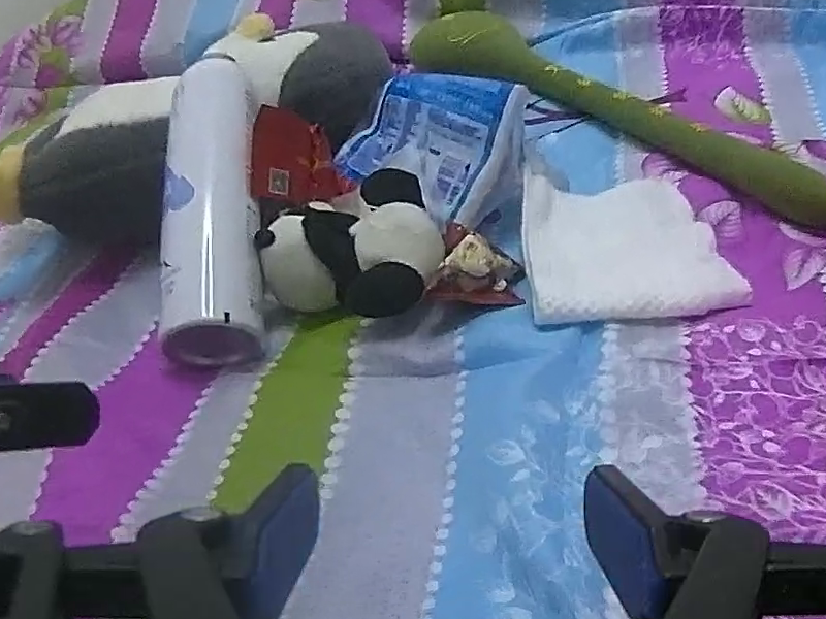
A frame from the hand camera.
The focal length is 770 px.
Cutting the photo along a vertical line between the panda plush and the white tube, which half, left or right, would the white tube end up in? Answer in JSON. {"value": "left"}
Someone faces the lens and wants the panda plush. Starting from the white tube, which way should they reach, their right or left? Answer in JSON. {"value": "left"}
